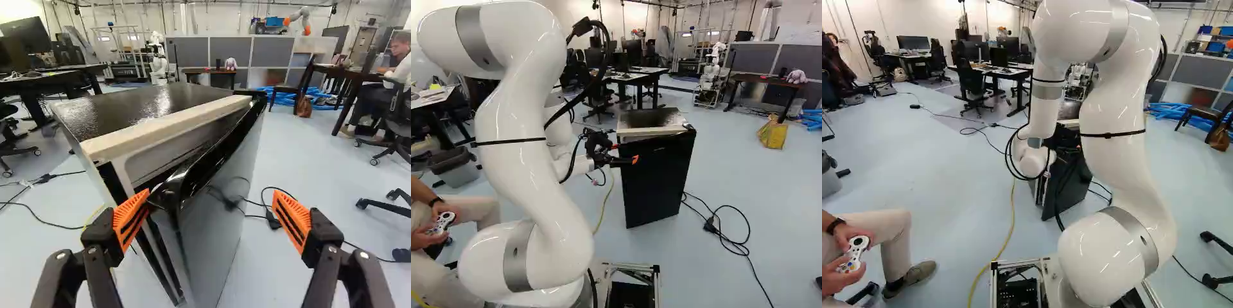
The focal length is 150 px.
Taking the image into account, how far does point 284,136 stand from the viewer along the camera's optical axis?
2.055 meters

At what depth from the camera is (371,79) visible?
155.7 cm

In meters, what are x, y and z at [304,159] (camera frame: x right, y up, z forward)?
(0.976, 0.009, 1.614)

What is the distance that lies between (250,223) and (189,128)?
34.45 inches

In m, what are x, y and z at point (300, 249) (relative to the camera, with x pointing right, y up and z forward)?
(0.073, -0.073, 0.125)

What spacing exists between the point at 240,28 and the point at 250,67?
4.316 meters

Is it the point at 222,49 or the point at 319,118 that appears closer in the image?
the point at 319,118

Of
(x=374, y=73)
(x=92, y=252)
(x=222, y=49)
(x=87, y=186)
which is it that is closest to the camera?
(x=92, y=252)

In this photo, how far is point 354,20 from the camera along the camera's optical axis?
5757 millimetres

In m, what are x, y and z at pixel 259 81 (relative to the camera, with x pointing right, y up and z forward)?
(1.084, 1.784, 3.437)

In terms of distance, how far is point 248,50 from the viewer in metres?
3.074

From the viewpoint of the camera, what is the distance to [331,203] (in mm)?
1137

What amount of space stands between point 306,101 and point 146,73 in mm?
4645

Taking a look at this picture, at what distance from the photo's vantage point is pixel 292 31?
10.759 feet

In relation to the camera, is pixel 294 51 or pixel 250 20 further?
pixel 250 20

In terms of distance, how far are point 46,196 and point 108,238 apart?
1.624 meters

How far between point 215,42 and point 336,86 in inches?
115.85

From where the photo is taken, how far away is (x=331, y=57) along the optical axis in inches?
126.31

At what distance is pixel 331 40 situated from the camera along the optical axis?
9.965 feet

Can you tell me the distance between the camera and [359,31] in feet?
19.358

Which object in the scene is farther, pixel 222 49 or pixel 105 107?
pixel 222 49

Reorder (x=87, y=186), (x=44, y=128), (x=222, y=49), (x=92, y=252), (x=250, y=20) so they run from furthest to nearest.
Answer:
(x=250, y=20), (x=222, y=49), (x=44, y=128), (x=87, y=186), (x=92, y=252)

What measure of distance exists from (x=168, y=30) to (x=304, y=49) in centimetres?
483.8
